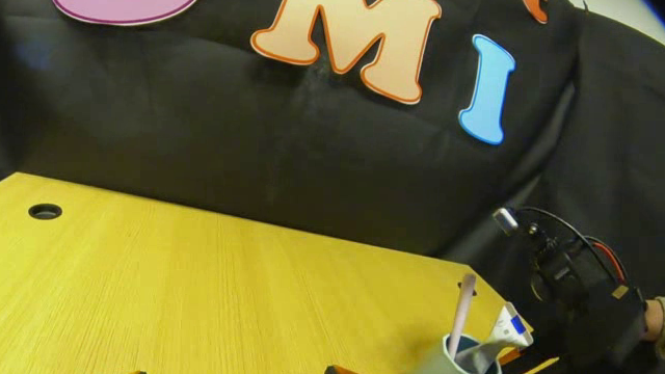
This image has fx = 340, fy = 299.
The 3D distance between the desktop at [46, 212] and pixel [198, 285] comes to 27.5 cm.
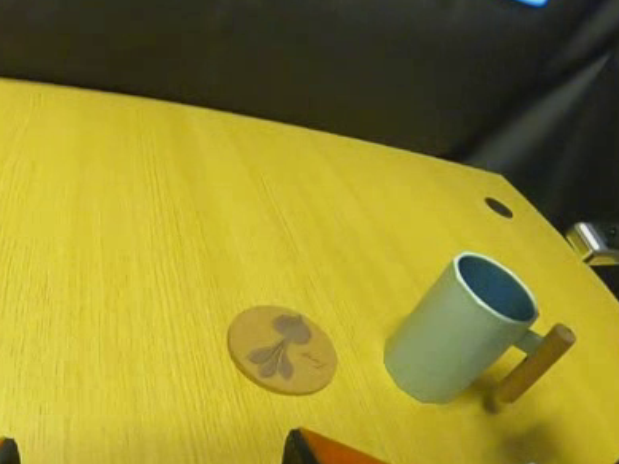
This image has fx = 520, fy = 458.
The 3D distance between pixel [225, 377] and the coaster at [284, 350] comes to 5.2 cm.
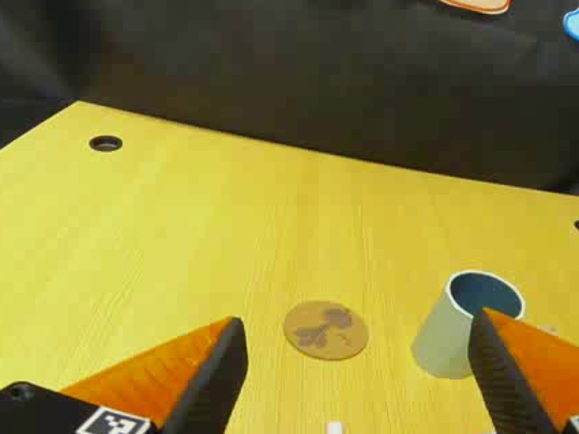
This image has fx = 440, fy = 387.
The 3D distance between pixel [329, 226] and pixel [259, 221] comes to 9.0 cm.
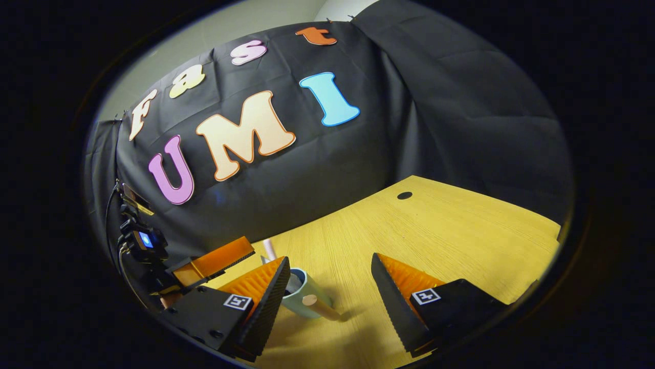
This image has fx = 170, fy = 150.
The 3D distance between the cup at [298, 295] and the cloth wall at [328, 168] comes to 49.5 cm.
